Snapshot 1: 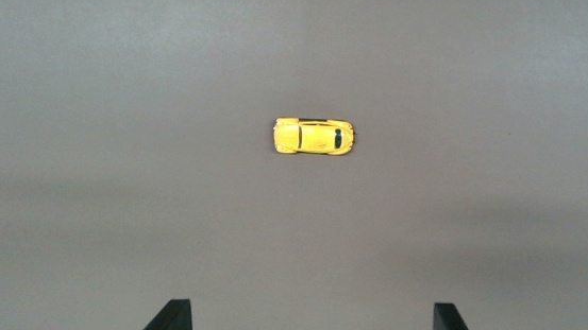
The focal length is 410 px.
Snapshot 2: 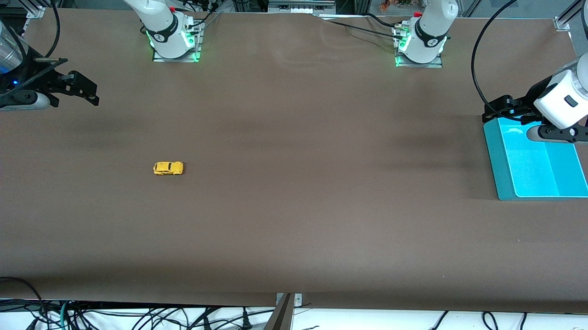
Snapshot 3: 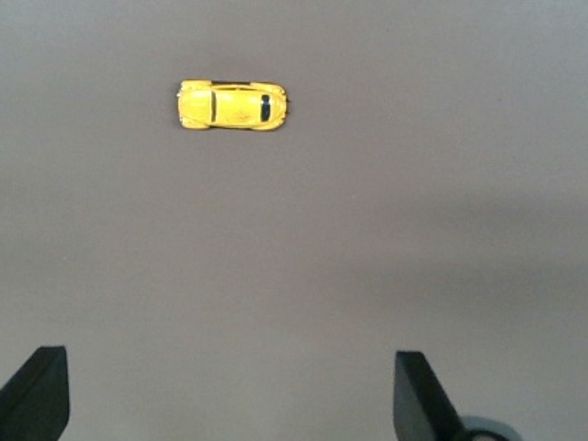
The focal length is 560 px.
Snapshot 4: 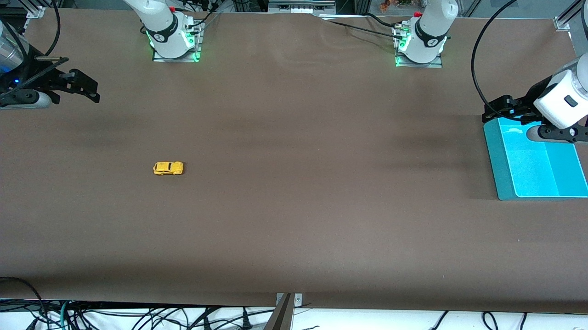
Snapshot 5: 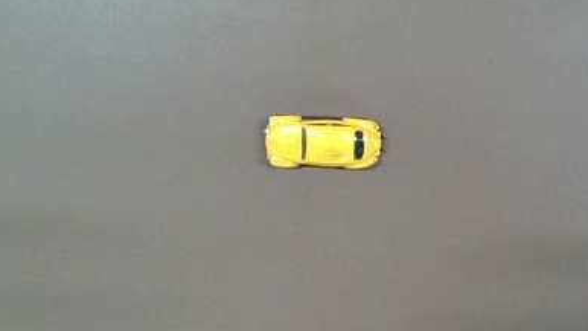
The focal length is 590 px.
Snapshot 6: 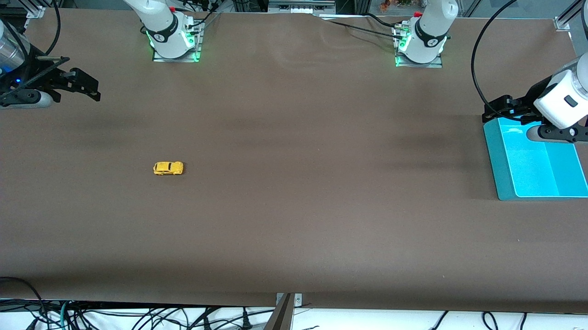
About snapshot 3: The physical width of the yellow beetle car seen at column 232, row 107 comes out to 1.7 inches.
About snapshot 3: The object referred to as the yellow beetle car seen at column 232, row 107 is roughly 4.2 inches long.
